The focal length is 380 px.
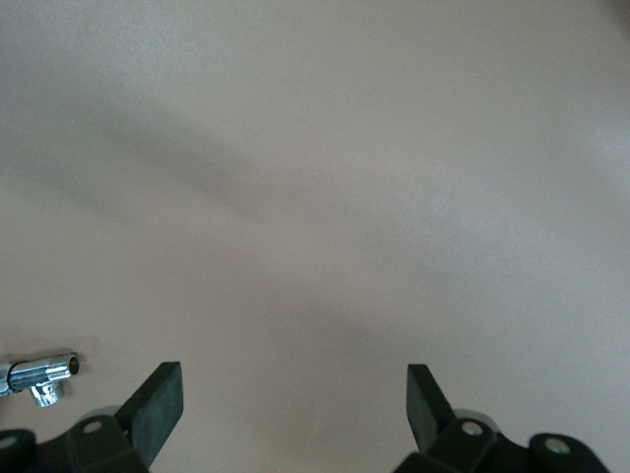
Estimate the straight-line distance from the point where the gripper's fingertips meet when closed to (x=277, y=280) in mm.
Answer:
156

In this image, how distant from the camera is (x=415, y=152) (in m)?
0.30

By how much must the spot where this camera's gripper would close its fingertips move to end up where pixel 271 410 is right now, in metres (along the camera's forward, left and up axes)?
(0.189, 0.033, -0.095)

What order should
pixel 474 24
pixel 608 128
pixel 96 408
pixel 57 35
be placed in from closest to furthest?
pixel 57 35 → pixel 474 24 → pixel 608 128 → pixel 96 408

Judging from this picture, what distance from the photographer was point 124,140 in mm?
274

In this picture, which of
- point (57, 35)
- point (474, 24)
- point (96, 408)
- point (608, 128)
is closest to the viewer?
point (57, 35)

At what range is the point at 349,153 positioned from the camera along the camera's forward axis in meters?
0.29

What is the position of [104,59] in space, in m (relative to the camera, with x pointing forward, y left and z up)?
(0.258, 0.146, 0.124)

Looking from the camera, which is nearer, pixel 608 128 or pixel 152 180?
pixel 152 180

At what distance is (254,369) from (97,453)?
24.9cm

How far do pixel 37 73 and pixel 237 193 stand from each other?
0.15 m

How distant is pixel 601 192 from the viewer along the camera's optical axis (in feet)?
1.05

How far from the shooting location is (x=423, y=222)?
313mm

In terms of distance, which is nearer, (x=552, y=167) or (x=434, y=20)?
(x=434, y=20)

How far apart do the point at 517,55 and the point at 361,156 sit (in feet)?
0.45

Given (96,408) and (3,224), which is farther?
(96,408)

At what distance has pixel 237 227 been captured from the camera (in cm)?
30.0

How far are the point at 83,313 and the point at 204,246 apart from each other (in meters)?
0.12

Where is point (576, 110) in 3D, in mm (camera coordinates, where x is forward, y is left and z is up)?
(298, -204, 102)

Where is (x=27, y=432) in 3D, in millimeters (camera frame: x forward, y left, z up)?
(109, 84, -55)

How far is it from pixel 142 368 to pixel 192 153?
19.0 centimetres

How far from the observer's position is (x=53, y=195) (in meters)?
0.28

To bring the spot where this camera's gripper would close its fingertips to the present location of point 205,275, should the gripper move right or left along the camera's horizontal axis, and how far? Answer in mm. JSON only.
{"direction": "left", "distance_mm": 81}

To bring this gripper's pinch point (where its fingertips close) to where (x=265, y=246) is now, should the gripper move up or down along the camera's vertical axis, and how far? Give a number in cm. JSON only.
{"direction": "up", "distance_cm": 5.7}

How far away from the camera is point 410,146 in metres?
0.29

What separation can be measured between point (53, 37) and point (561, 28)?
0.36 metres

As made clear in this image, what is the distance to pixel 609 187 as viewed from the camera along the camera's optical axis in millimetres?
320
